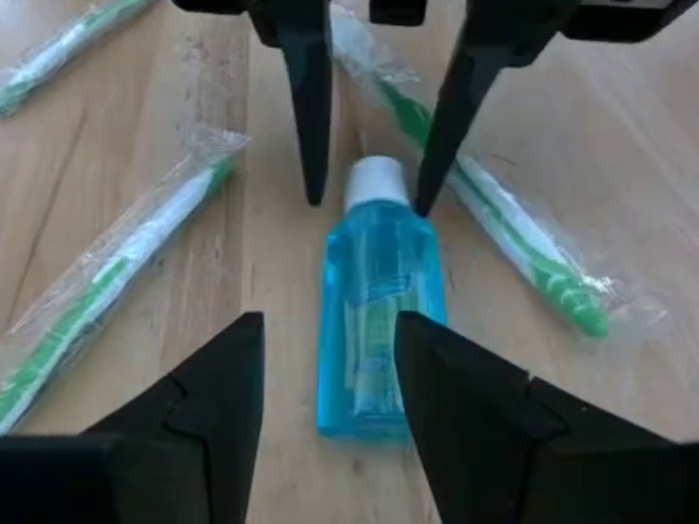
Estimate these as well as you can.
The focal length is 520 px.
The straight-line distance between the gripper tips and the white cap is 8.6 cm.
